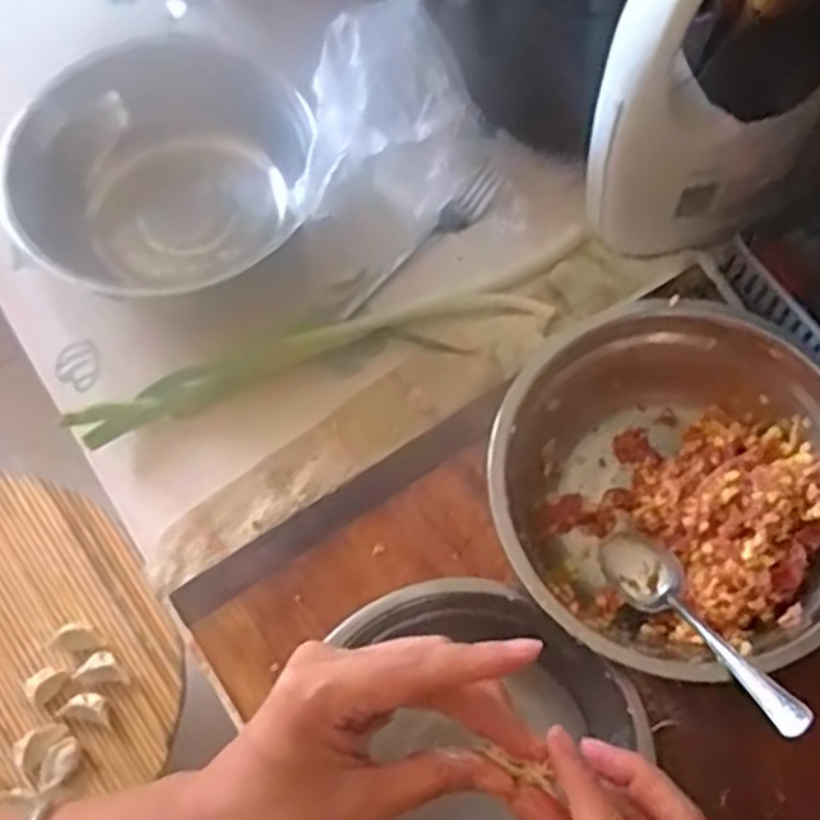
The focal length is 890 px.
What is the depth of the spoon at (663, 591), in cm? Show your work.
Edges: (606, 536), (805, 735)
Physical size across the view: about 15.1 cm
Apparent size = sqrt((805 - 606)^2 + (735 - 536)^2) = 281 px
Depth = focal length * physical size / apparent size = 890 * 15.1 / 281 = 47.8 cm
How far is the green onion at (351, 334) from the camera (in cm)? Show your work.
Edges: (65, 429), (581, 247)
Physical size across the view: about 36.7 cm
Apparent size = sqrt((581 - 65)^2 + (429 - 247)^2) = 547 px
Depth = focal length * physical size / apparent size = 890 * 36.7 / 547 = 59.7 cm
